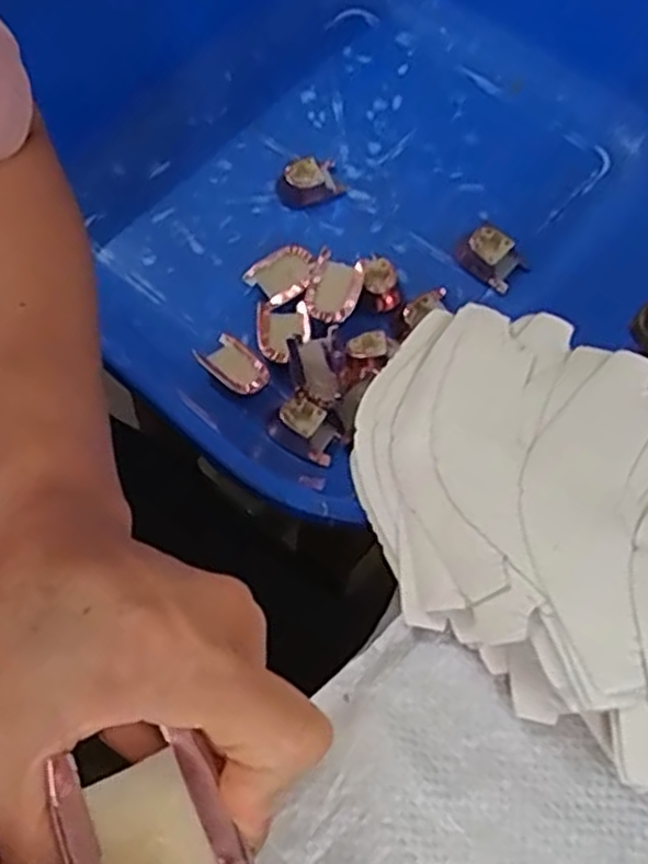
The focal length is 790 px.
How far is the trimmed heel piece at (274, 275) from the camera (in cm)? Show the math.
Endpoints: (307, 249), (266, 299)
Physical span: about 5.1 cm
Span in the image = sqrt((307 - 266)^2 + (299 - 249)^2) = 65 px
Depth = focal length * physical span / span in the image = 790 * 5.1 / 65 = 62.0 cm
